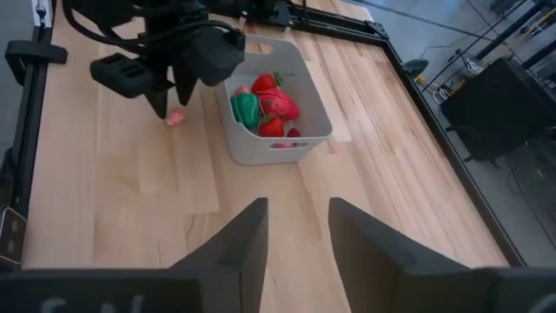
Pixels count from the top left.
The tupperware @ [260, 149] on the left side of the tool? Return a boolean.
Answer: True
Looking down the gripper's axis, how far ahead of the tips is the tupperware @ [260, 149] in cm? Say it as you would aloud.
Answer: Twenty-five centimetres
